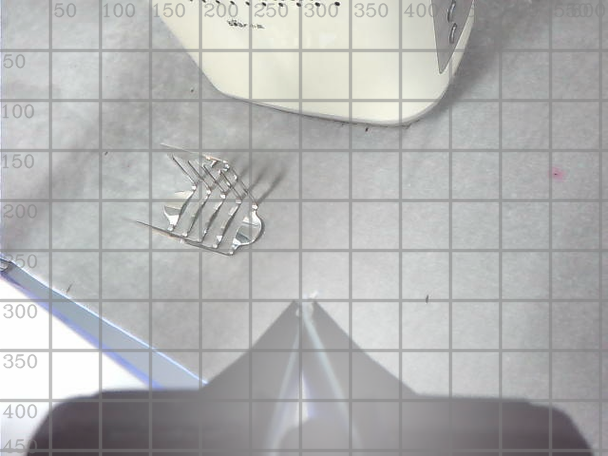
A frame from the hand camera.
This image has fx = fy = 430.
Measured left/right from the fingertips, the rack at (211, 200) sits 97 mm left.
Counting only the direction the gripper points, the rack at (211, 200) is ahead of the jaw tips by 283 mm.
